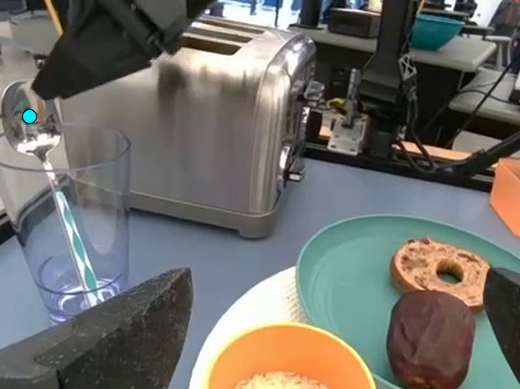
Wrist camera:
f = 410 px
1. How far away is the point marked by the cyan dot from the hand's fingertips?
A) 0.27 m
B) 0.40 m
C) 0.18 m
A
